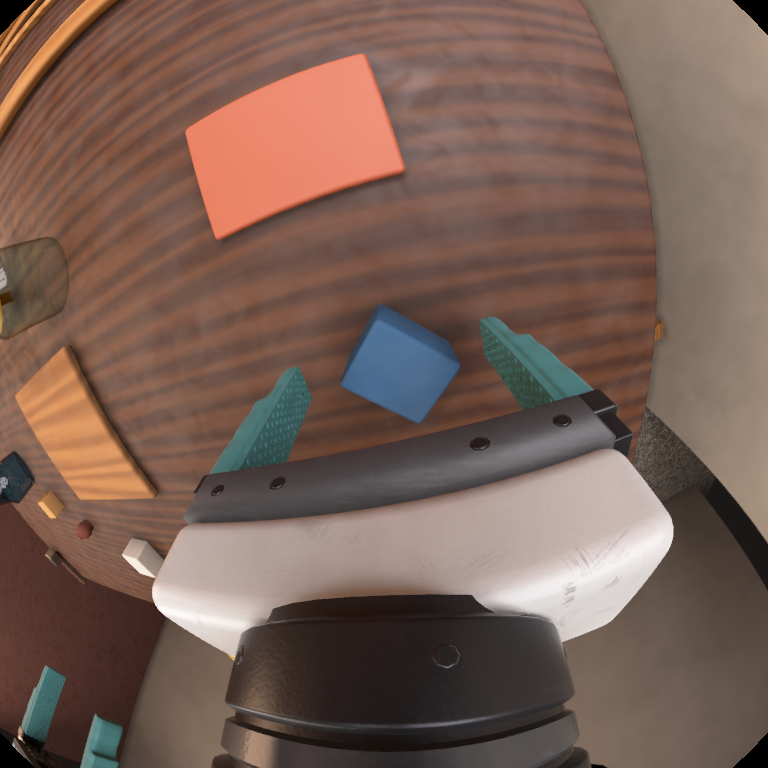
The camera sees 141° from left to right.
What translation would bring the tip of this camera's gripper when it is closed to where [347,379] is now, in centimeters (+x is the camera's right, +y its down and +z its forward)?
(-2.7, 1.1, 0.5)

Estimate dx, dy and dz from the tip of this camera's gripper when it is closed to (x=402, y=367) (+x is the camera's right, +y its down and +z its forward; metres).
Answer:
(0.006, 0.004, 0.001)

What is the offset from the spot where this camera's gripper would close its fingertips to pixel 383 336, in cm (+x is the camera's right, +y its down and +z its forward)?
(-0.5, -1.3, -0.8)

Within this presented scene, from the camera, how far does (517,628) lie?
3.0cm

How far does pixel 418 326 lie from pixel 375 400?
2.34 inches

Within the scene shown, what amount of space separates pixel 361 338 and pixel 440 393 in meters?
0.062

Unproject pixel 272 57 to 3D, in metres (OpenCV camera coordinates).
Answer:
(-0.079, -0.232, 0.124)

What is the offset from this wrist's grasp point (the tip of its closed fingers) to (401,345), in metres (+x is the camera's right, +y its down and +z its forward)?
(0.006, -0.008, -0.005)

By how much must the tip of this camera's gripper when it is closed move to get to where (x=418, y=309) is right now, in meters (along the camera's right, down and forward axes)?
(0.020, -0.038, 0.030)

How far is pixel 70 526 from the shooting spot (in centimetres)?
43.8

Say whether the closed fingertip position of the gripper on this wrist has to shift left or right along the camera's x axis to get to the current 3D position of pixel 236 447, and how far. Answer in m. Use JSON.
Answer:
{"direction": "left", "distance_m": 0.065}

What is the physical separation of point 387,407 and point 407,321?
5.9cm

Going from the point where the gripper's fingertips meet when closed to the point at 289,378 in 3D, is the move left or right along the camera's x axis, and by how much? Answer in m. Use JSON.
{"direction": "left", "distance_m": 0.058}

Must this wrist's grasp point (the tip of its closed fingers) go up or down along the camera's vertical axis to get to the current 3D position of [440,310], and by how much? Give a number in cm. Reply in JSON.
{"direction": "up", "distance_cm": 3.8}

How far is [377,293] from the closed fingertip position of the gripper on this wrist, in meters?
0.055

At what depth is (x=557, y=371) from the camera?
0.101 meters

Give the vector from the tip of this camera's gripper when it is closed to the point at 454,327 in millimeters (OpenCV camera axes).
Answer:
(47, -27, 35)

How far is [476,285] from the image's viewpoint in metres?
0.205

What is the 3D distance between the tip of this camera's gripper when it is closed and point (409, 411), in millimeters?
37

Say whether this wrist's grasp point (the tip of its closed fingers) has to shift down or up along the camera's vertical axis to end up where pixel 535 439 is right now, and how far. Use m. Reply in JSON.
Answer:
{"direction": "down", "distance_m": 0.026}
